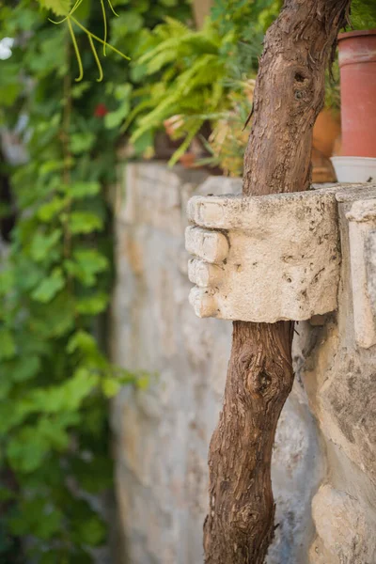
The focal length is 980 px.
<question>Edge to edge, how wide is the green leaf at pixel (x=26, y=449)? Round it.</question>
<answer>0.1 meters</answer>
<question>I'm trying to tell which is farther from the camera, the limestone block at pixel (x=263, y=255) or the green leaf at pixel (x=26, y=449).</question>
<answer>the green leaf</answer>
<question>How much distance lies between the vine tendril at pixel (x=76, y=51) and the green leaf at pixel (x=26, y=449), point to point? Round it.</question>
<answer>1.1 meters</answer>
